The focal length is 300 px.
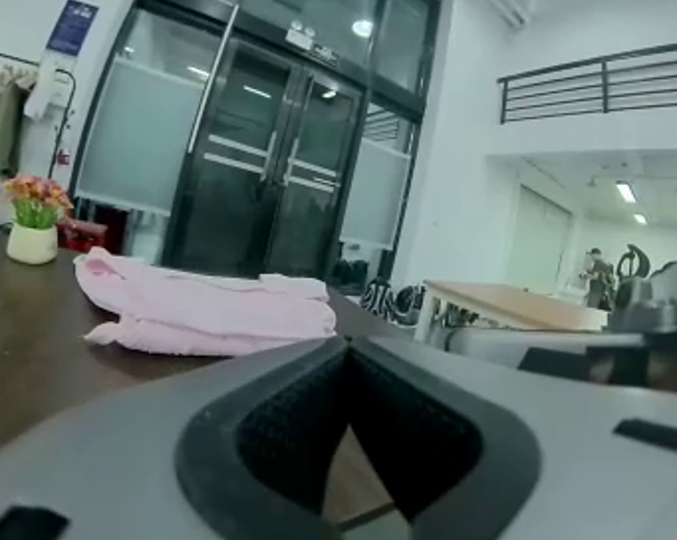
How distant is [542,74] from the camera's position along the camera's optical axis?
311.6cm

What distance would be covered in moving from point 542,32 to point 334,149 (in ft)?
12.541

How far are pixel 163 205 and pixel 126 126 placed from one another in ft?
2.573

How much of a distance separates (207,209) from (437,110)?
9.577 feet

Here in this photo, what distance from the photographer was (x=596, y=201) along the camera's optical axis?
17.738ft

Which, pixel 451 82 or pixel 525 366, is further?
pixel 451 82

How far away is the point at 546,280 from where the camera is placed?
6100 millimetres

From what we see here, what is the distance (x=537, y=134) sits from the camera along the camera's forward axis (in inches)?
126.02

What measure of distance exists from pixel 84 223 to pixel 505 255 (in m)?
5.415

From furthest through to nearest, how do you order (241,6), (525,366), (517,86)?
(517,86) → (241,6) → (525,366)

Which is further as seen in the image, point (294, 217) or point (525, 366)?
point (294, 217)

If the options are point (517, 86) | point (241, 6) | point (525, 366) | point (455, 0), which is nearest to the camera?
point (525, 366)

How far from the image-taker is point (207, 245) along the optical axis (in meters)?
2.691

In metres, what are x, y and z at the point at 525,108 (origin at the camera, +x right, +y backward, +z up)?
(2.721, -3.435, 2.177)

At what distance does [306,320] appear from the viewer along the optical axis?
649mm

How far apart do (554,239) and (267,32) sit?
688.7cm

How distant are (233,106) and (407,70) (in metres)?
2.412

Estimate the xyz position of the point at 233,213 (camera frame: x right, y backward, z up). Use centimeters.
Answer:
(-99.7, -271.8, 50.5)

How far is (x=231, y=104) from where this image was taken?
2392mm

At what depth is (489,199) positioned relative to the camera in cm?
410.2

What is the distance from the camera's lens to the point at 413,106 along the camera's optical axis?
3.303 meters

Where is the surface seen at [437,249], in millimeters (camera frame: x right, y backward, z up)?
(1276, -3783, 237)

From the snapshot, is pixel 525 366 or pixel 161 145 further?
pixel 161 145
